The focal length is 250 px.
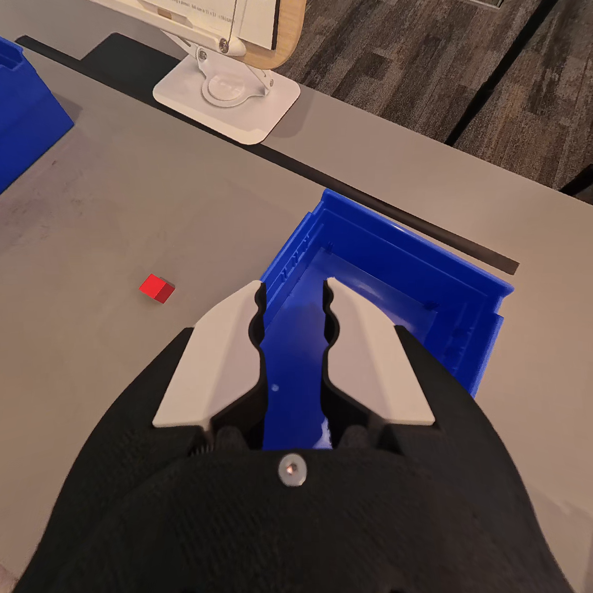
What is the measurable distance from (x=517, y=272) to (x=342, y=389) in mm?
420

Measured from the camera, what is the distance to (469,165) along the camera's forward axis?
1.342ft

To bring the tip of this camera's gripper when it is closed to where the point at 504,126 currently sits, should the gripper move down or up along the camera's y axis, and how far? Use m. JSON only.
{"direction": "up", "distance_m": 0.929}

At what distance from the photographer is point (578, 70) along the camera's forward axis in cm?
150.8

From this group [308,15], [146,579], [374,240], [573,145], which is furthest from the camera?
[308,15]

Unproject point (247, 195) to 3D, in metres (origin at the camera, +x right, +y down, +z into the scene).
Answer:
(-0.076, -0.155, 0.385)

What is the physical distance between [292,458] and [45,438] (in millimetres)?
395

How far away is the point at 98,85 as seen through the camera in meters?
0.443

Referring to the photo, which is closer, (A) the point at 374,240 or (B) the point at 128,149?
(A) the point at 374,240

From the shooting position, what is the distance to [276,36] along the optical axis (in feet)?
0.865

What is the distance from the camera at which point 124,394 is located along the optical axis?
70 millimetres

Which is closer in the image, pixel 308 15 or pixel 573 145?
pixel 573 145

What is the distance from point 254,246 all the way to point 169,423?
0.317 metres

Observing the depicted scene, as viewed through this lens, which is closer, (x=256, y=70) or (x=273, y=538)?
(x=273, y=538)

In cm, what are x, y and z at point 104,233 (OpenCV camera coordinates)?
(-27.9, -9.2, 36.2)

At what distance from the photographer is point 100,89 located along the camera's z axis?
0.440 meters

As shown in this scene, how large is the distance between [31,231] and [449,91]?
200.3cm

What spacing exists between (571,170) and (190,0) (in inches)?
73.94

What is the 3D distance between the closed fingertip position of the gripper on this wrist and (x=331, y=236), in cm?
19.7

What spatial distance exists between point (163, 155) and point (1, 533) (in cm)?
50.8

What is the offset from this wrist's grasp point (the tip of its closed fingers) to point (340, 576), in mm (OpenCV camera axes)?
(8, 49, -107)

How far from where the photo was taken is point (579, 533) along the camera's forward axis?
271mm

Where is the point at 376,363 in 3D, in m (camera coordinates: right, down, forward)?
(0.025, 0.021, 0.079)

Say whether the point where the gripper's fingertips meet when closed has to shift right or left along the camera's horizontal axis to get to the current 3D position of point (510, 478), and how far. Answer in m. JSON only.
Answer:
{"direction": "right", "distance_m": 0.046}

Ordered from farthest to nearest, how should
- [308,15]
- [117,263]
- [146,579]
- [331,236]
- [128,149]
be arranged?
[308,15] > [128,149] > [117,263] > [331,236] > [146,579]

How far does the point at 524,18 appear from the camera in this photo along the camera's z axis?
1.651 m

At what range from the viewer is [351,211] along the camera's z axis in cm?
27.1
